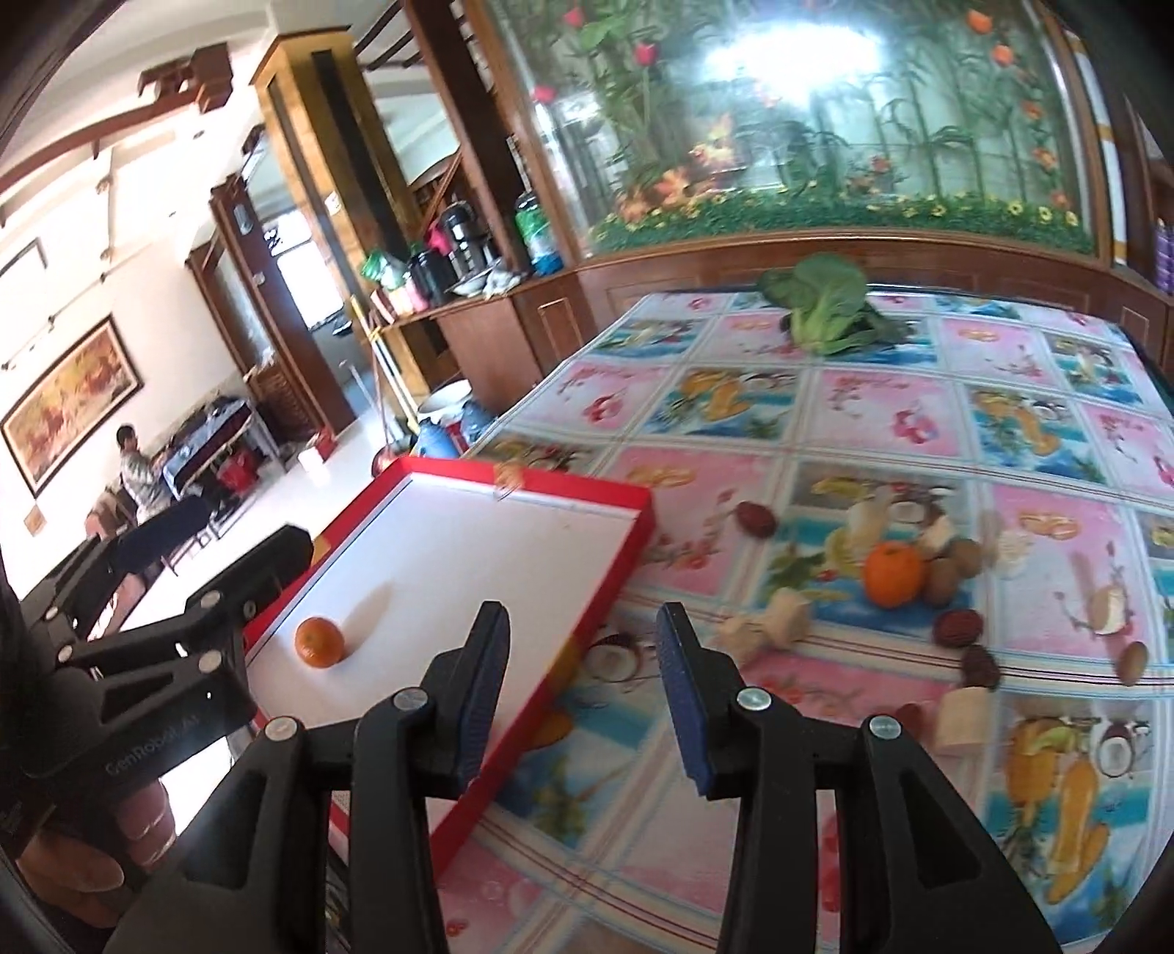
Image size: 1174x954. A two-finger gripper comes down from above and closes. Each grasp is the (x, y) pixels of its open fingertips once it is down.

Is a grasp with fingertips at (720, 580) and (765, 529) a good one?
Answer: No

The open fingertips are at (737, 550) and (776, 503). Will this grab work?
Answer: Yes

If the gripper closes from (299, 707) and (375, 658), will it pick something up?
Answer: No

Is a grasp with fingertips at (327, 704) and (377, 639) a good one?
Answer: No

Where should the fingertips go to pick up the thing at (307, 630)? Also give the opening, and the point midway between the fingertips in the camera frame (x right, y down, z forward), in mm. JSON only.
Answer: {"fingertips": [[303, 680], [351, 622]], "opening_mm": 56, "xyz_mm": [-174, 106, 261]}

